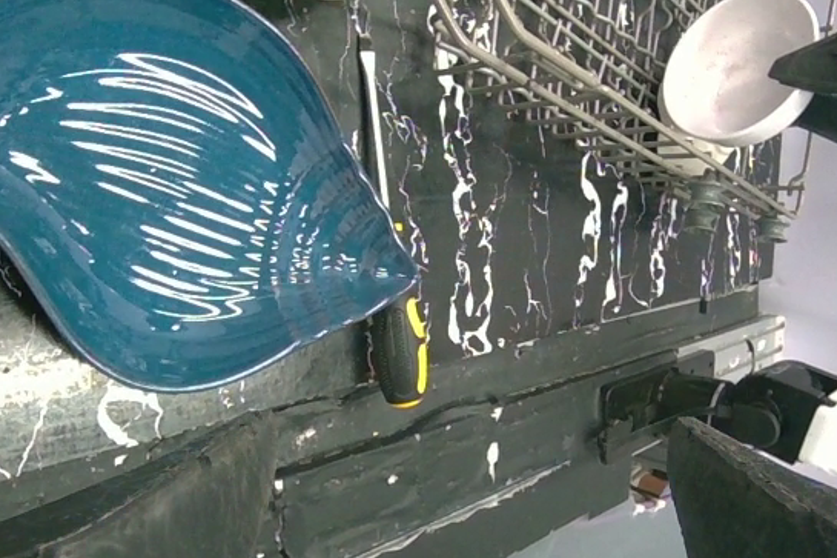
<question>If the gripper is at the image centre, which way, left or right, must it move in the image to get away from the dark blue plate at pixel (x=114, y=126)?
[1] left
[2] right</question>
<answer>2</answer>
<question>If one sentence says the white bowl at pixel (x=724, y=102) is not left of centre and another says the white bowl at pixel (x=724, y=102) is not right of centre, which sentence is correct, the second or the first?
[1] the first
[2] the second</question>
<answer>1</answer>
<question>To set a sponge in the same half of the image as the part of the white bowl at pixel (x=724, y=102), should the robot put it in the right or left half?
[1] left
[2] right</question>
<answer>2</answer>
